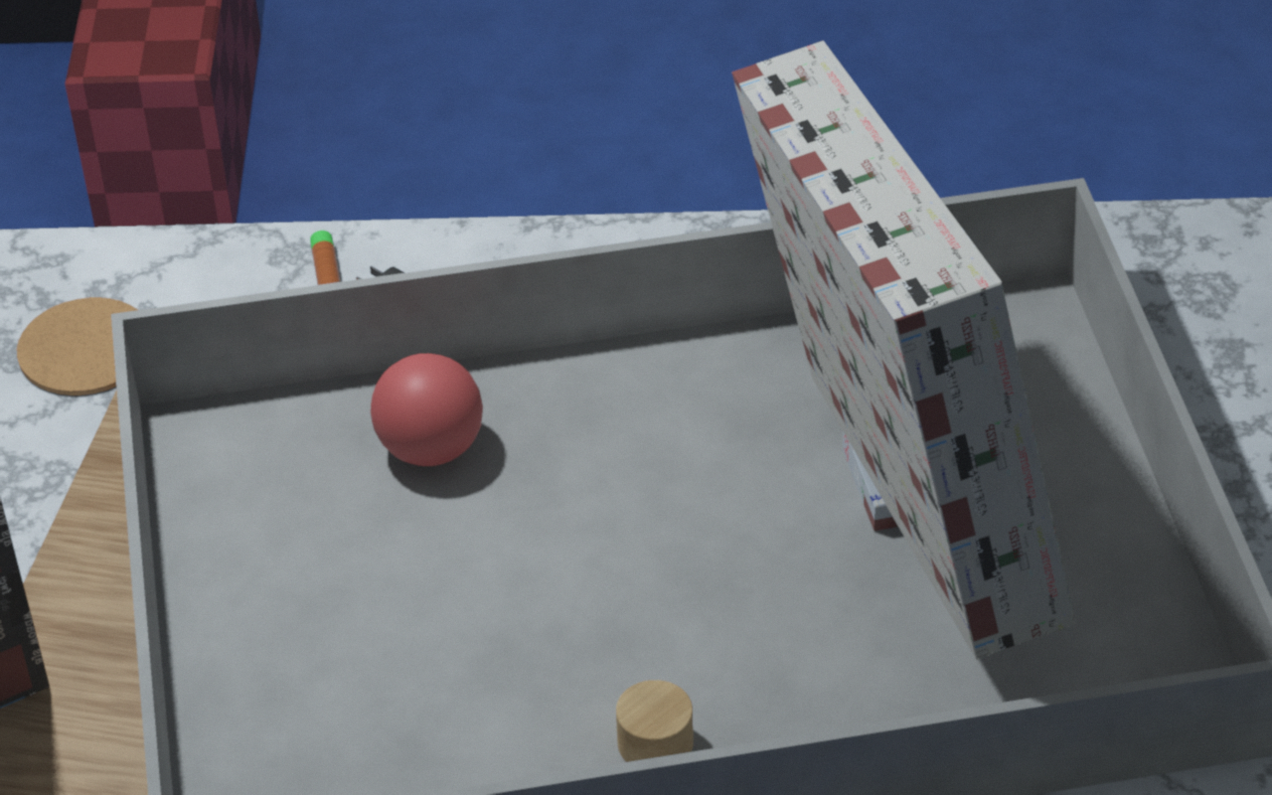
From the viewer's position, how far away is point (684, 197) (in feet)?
10.37

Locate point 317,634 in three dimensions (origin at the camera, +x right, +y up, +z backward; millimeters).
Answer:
(-180, -134, -1664)

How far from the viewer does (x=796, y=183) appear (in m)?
1.58

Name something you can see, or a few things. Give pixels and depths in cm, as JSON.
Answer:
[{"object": "box", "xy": [908, 347], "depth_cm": 142.7}, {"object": "ball", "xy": [426, 409], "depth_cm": 171.0}]

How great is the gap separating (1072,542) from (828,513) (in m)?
0.14

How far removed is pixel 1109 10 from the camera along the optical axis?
3372 mm

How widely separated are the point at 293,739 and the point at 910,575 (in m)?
0.36

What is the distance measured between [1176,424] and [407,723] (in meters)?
0.47

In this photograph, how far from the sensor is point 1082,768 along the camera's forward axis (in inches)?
61.64

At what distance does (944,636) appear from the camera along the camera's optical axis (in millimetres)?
1651

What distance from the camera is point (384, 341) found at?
5.903ft

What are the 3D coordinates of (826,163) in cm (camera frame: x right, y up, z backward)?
(10.1, 12.4, -156.3)

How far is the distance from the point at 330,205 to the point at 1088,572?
1.62m

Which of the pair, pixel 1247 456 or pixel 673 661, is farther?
pixel 1247 456

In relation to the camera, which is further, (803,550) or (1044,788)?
(803,550)

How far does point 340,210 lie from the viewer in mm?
3159

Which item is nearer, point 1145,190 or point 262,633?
point 262,633

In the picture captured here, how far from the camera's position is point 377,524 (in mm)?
1724
